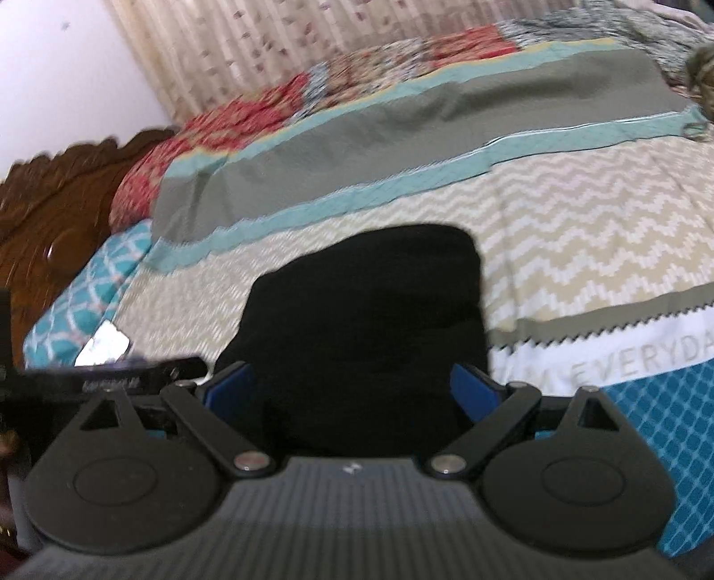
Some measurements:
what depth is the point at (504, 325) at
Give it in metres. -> 0.222 m
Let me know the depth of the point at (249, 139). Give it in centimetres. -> 94.3 cm
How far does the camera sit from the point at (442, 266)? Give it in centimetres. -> 22.9 cm
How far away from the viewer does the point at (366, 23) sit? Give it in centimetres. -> 100.1 cm
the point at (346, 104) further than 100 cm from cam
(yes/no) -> No
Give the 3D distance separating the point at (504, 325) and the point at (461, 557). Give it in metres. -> 0.212 m
